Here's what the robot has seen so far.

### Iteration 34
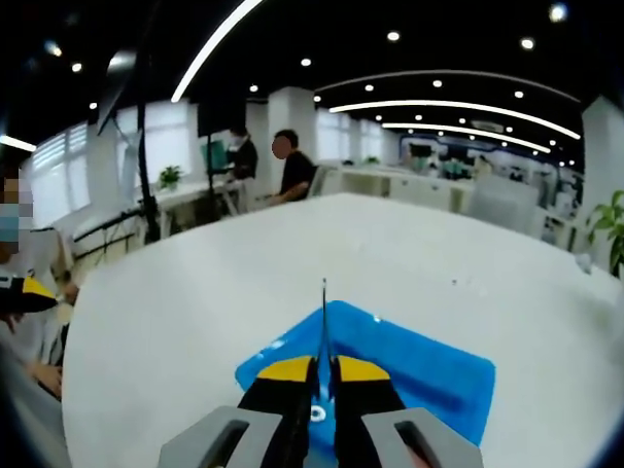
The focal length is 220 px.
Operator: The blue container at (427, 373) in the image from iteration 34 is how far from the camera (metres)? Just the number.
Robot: 0.145

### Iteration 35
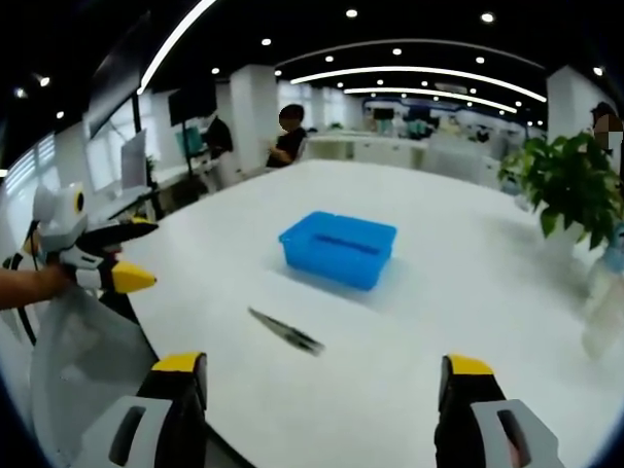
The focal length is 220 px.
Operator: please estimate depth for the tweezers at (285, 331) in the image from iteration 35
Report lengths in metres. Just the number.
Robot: 0.254
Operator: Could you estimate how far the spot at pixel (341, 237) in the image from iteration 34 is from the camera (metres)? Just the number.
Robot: 0.527
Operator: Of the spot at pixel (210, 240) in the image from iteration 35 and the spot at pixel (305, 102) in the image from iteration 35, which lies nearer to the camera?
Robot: spot at pixel (210, 240) in the image from iteration 35
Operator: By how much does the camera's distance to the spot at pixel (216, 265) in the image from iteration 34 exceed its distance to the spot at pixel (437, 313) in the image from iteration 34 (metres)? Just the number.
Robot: 0.155
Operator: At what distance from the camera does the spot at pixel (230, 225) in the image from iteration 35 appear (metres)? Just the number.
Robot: 0.549
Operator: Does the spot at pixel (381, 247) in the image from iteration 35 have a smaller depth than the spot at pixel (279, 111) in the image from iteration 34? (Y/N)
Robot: Y.
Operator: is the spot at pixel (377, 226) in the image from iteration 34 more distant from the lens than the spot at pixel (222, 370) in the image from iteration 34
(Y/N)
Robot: Y.
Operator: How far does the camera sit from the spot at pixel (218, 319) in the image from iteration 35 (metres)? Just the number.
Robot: 0.275
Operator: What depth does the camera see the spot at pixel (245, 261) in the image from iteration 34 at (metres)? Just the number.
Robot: 0.417
